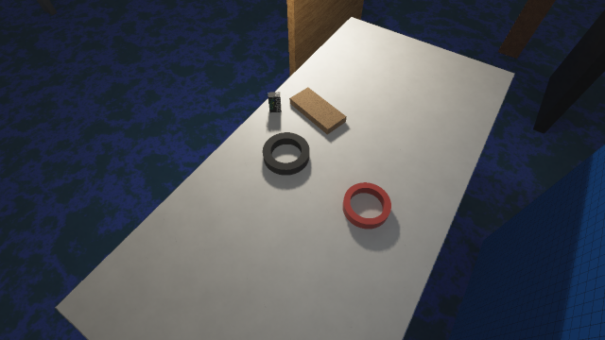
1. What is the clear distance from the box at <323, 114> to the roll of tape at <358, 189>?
17.5 cm
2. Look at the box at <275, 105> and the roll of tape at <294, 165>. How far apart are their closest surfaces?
9.5 cm
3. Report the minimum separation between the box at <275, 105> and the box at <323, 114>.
2.7 cm
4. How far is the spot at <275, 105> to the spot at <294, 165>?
20.4 cm
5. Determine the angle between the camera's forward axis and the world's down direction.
34 degrees
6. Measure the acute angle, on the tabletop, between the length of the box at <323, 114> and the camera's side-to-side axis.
49 degrees
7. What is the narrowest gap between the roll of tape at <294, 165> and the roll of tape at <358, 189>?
12.3 cm
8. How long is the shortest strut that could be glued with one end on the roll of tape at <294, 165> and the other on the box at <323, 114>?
6.7 cm
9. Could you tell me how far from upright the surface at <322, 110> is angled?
90 degrees
